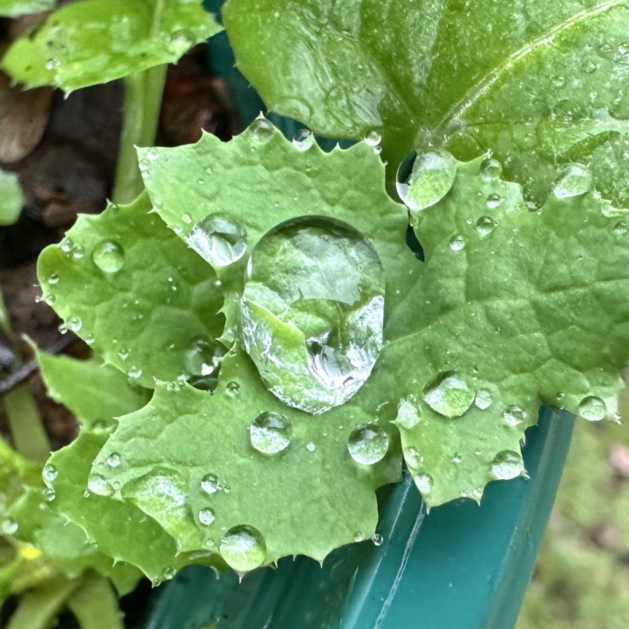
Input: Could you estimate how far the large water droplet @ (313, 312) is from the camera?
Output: The large water droplet @ (313, 312) sits about 0.074 meters away.
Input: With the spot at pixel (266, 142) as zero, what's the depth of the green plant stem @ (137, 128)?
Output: It's 0.025 meters farther away.
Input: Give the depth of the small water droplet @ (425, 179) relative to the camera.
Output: The small water droplet @ (425, 179) sits about 0.076 meters away.
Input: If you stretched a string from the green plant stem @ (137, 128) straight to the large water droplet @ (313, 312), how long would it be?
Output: Best guess: 0.034 meters.
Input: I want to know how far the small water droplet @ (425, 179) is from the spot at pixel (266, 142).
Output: 0.011 meters
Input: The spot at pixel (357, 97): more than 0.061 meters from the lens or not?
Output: yes
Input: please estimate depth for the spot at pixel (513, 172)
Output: I'd say 0.079 meters.
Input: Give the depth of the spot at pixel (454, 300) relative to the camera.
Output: I'd say 0.073 meters.
